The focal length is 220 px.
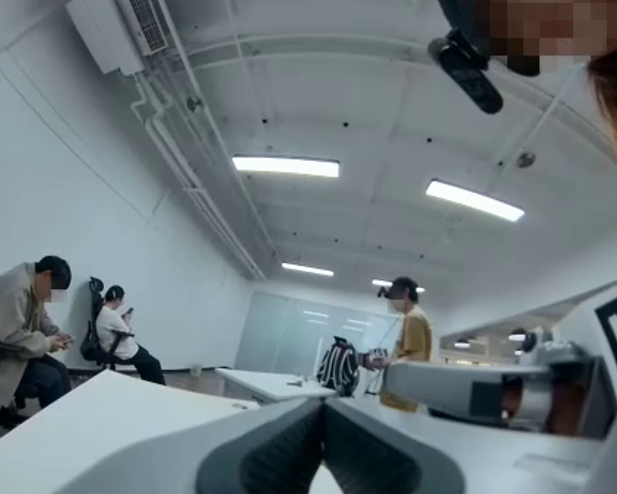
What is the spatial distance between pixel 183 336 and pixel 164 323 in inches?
22.26

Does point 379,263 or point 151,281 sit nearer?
point 151,281

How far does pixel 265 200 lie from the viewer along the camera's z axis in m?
4.413

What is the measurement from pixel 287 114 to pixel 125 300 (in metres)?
3.012

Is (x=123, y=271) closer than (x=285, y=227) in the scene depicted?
Yes

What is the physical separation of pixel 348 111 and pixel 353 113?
0.172 feet

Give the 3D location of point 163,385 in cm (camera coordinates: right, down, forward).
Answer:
(-169.6, 150.2, 193.7)

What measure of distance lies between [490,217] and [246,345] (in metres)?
5.795

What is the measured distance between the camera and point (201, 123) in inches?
100.19

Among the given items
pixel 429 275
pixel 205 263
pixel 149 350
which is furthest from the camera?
pixel 429 275

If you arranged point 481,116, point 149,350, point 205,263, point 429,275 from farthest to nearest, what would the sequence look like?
point 429,275
point 205,263
point 149,350
point 481,116

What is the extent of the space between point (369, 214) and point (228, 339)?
163.89 inches

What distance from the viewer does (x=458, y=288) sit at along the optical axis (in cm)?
475.2

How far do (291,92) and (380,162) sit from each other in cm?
145.6

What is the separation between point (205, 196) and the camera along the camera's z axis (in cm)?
293.5

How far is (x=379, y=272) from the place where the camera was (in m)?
5.638

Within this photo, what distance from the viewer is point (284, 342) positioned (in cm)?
494.9

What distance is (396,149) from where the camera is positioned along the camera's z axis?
270.4 cm

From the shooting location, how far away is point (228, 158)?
2.517 metres

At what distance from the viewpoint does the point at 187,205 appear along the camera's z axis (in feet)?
10.910

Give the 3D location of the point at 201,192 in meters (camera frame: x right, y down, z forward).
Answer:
(-1.424, -0.766, 2.827)

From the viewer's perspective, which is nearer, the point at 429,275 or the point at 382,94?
the point at 382,94

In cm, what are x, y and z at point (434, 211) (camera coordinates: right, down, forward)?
(210.7, -66.1, 345.0)
